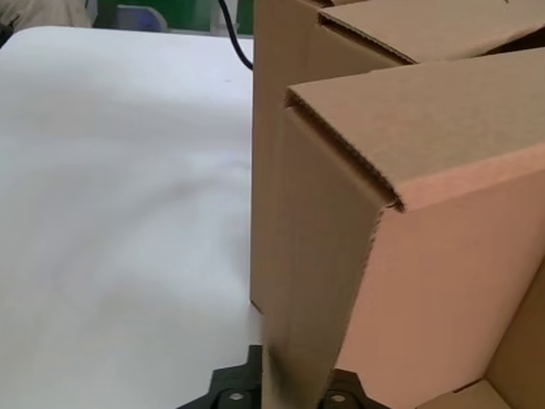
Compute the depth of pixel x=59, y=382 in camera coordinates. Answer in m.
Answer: Maybe 0.296m.
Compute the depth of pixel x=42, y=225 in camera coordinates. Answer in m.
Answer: Maybe 0.386m.
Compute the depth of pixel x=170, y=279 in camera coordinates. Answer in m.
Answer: Maybe 0.363m.
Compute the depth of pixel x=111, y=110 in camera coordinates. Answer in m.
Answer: Maybe 0.519m.
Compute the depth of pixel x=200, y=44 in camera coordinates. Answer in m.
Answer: Maybe 0.656m.
